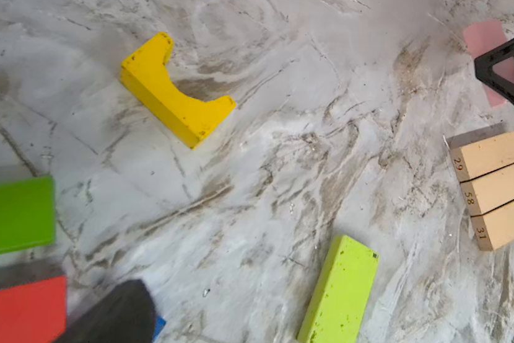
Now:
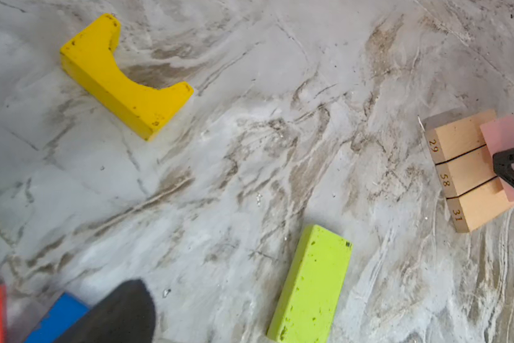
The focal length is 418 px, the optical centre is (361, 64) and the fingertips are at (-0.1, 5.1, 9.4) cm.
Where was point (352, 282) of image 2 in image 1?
[378, 293]
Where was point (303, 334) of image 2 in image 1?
[331, 340]
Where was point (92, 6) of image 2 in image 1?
[147, 25]
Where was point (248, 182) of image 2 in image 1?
[282, 192]
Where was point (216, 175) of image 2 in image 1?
[253, 183]
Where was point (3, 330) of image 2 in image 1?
[64, 316]
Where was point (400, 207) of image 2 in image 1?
[425, 223]
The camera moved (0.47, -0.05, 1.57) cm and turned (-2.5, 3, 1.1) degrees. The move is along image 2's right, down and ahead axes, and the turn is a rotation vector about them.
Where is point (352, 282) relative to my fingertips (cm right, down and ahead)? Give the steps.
In image 1: (378, 293)
Lens distortion: small
Without the rotation = (378, 293) rotated by (2.5, -3, -1.1) degrees = (360, 269)
Parallax in y = 269 - 282 = -13 px
Pixels from centre = 269 - 64 = 205 px
Depth = (focal length * move down - pixels from centre * move ahead) / parallax = (418 * (-0.05) - 205 * 1.57) / (-13) = (-20.9 - 321.85) / (-13) = -342.75 / (-13) = 26.4 cm
Right of the camera ≈ -0.6 cm
Down from the camera ≈ 12.8 cm
Offset = (right, down, depth) - fingertips = (-0.6, 12.8, 26.4) - (-0.1, 5.1, 9.4) = (-0.5, 7.7, 17.0) cm
Would the fingertips close on that exact spot? no
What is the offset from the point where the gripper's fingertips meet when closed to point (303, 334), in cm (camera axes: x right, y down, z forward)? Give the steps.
In image 1: (331, 340)
Lens distortion: small
Without the rotation = (331, 340) rotated by (2.5, -3, -1.1) degrees = (315, 316)
Parallax in y = 316 - 334 = -18 px
Pixels from centre = 316 - 64 = 252 px
Depth = (focal length * move down - pixels from centre * move ahead) / parallax = (418 * (-0.05) - 252 * 1.57) / (-18) = (-20.9 - 395.64) / (-18) = -416.54 / (-18) = 23.1 cm
Right of the camera ≈ -3.2 cm
Down from the camera ≈ 13.8 cm
Offset = (right, down, depth) - fingertips = (-3.2, 13.8, 23.1) - (-0.1, 5.1, 9.4) = (-3.1, 8.7, 13.7) cm
Would the fingertips close on that exact spot? no
